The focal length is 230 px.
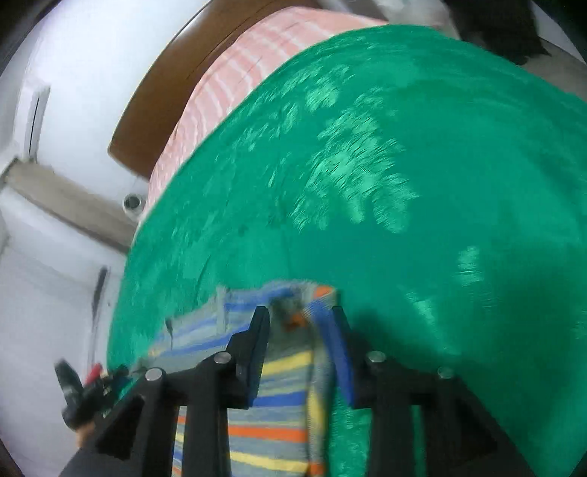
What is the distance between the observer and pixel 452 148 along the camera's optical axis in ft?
0.42

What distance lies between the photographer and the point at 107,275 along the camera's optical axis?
177.7cm

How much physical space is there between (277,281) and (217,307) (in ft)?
0.31

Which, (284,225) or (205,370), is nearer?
(205,370)

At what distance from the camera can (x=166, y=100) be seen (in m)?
1.19

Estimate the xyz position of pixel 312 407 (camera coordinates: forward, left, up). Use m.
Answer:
(0.115, -0.011, -0.103)

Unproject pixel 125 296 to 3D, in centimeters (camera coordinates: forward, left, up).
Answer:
(73.3, 68.1, -22.1)

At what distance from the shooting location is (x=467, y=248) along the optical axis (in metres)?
0.10

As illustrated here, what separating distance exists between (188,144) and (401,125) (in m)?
1.19

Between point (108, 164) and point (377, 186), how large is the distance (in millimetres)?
2298

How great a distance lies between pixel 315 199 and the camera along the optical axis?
204 millimetres

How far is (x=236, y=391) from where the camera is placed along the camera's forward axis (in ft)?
0.21

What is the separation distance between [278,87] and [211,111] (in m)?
0.64

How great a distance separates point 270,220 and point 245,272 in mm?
61

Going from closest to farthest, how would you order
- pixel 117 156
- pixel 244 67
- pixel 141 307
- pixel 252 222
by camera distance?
1. pixel 252 222
2. pixel 141 307
3. pixel 244 67
4. pixel 117 156

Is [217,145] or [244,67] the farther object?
[244,67]

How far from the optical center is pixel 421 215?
0.13m

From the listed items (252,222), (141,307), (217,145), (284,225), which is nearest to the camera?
(284,225)

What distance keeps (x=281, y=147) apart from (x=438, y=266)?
0.26 meters

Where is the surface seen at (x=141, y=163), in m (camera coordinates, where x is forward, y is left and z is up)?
(1.509, 1.224, 0.625)

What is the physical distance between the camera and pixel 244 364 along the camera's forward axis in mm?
74

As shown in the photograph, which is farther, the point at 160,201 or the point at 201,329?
the point at 160,201

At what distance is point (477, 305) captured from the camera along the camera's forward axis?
87mm
